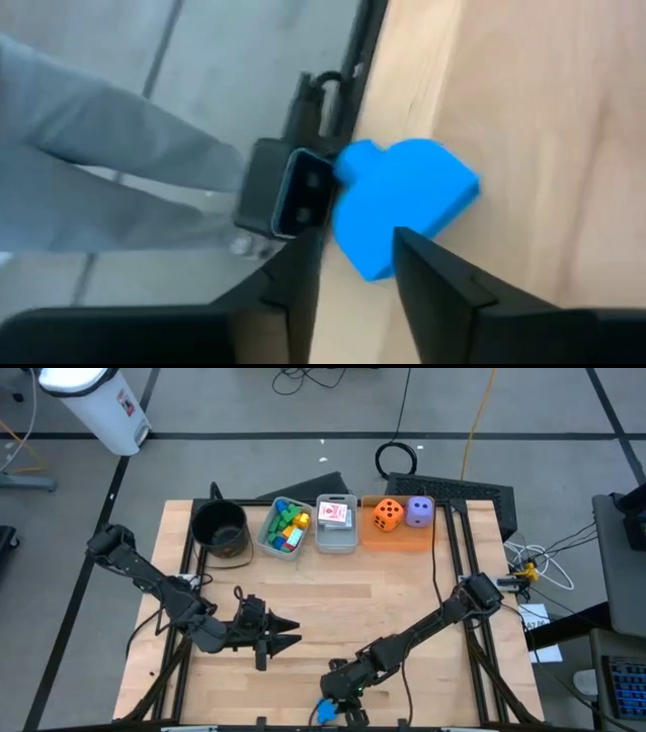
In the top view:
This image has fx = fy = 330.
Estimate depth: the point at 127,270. approximately 1427 mm
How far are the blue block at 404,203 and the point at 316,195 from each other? approximately 49 mm
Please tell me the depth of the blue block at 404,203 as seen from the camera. approximately 132 mm
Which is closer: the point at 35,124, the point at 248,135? the point at 35,124
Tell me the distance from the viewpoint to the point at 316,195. approximately 165 mm
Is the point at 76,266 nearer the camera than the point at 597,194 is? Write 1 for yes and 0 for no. 0
